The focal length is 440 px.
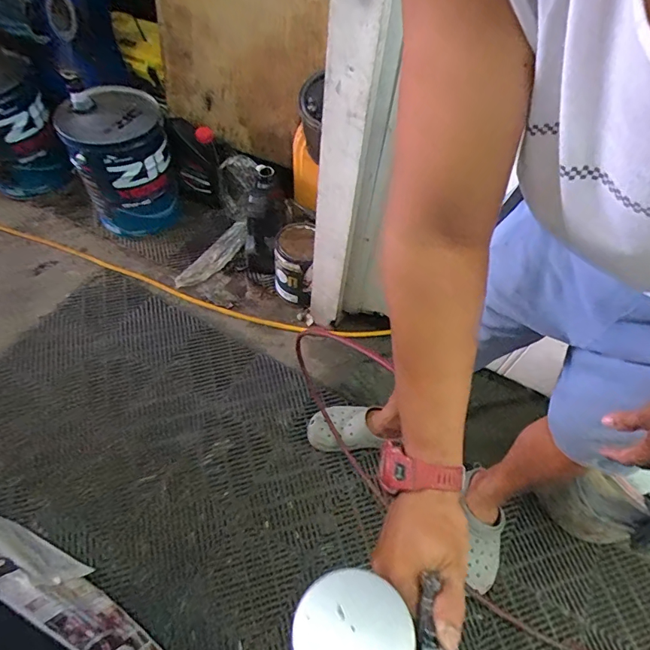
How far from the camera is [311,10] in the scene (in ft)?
3.720

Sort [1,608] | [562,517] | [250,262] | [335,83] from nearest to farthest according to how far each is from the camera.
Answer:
[1,608], [335,83], [562,517], [250,262]

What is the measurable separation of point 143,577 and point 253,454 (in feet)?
1.153

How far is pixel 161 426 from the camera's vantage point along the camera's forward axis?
3.812ft

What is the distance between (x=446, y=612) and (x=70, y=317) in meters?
1.278

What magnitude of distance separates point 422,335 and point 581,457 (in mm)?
563

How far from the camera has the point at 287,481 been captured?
111.8 centimetres

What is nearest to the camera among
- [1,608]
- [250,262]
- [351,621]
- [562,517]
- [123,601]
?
[351,621]

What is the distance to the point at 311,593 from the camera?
0.310 meters

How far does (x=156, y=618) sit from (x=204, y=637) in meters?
0.109

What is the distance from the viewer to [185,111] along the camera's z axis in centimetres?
143.5

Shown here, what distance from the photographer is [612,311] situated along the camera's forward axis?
0.546 meters

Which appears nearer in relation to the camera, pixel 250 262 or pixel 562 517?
pixel 562 517

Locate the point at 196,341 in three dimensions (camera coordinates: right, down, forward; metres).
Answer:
(-0.387, 0.049, 1.334)

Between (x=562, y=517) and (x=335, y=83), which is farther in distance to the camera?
(x=562, y=517)

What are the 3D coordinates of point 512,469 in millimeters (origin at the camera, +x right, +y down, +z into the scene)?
(401, 309, 945)

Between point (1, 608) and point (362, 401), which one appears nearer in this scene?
point (1, 608)

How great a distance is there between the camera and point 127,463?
1114 mm

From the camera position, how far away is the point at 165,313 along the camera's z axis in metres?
1.368

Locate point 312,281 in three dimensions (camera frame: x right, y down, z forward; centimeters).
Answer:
(-3.6, -12.4, 126.9)

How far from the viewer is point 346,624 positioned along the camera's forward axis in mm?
292

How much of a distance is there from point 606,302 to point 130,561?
41.45 inches

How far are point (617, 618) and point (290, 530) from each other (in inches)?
31.09
